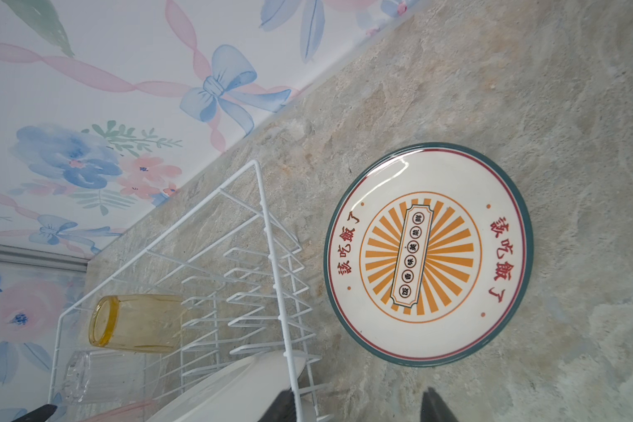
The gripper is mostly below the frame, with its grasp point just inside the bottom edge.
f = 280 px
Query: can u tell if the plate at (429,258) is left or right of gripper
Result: Right.
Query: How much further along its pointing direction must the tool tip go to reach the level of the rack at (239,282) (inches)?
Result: About 11.6in.
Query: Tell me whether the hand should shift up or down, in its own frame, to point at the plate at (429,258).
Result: Down.
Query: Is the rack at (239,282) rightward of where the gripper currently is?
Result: No.
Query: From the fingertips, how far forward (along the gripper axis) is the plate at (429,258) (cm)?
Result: About 17.3cm.
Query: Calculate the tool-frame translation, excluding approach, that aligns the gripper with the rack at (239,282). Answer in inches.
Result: Left 6.9in and down 5.8in.
